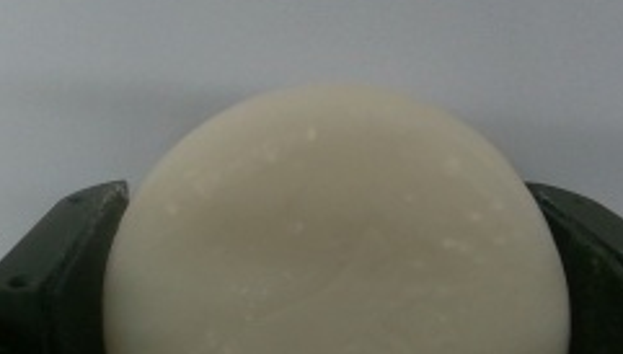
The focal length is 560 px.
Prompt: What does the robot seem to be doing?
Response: It seems to be gripping or about to grip a rounded object between its two fingers.

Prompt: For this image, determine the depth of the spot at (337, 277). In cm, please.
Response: 7 centimetres

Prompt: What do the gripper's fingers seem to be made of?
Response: They look like dark, hard plastic or rubber.

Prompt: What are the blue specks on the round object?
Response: The specks are whitish, not blue.

